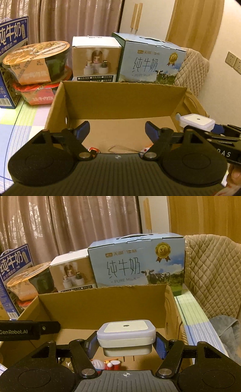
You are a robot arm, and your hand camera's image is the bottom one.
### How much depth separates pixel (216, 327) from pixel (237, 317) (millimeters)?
79 mm

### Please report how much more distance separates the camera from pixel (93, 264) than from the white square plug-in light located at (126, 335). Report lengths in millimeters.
238 mm

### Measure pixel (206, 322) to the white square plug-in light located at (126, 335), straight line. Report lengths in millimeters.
302 mm

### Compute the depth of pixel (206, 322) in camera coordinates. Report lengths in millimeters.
296 mm

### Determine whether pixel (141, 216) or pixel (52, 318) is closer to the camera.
Pixel (52, 318)

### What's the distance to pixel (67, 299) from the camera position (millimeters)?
295 mm

